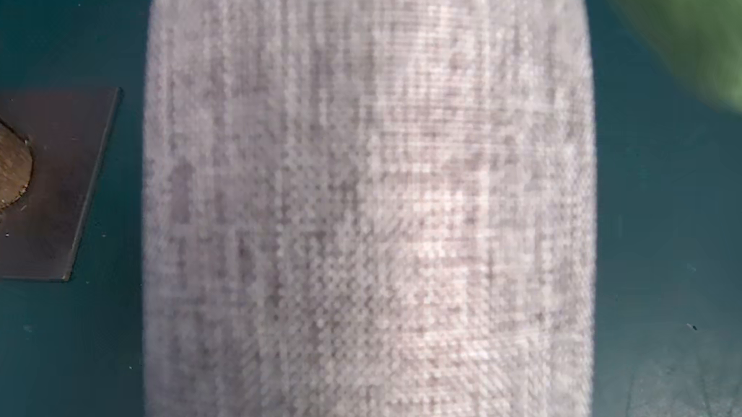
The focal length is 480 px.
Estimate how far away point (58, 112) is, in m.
0.347
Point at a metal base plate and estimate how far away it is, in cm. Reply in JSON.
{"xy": [19, 242], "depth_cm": 31.6}
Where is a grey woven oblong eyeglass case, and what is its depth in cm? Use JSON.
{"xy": [369, 84], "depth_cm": 5.0}
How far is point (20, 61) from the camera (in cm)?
37.2
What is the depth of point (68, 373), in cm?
28.4
